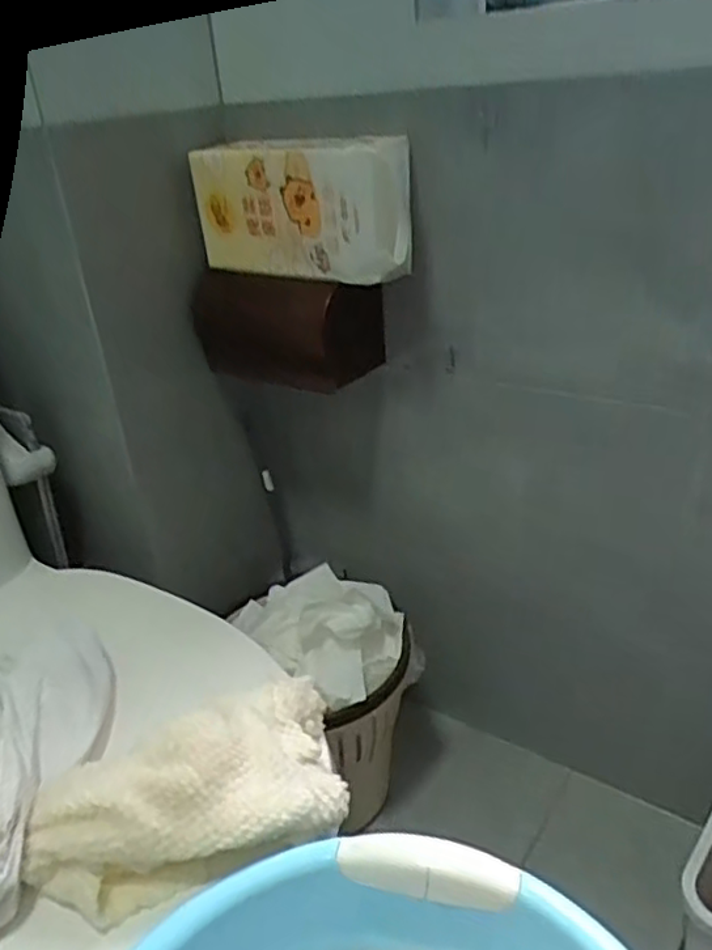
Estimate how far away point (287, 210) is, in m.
0.787
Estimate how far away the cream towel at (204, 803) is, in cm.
52.5
